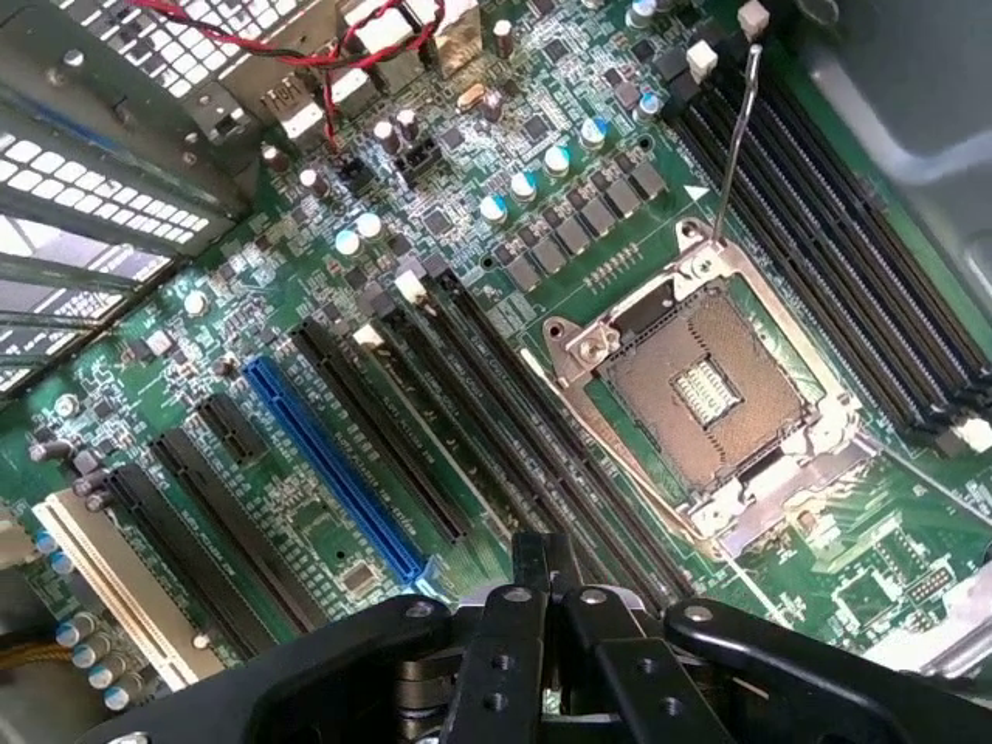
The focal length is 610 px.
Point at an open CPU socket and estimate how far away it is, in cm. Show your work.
Location: (704, 380)
Edges: (629, 295), (794, 507)
Span in the image = sqrt((794 - 629)^2 + (507 - 295)^2) = 269 px
Physical span: about 8.9 cm
Distance = focal length * physical span / span in the image = 610 * 8.9 / 269 = 20.2 cm
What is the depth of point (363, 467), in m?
0.21
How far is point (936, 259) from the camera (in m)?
0.20
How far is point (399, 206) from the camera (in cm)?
20.8
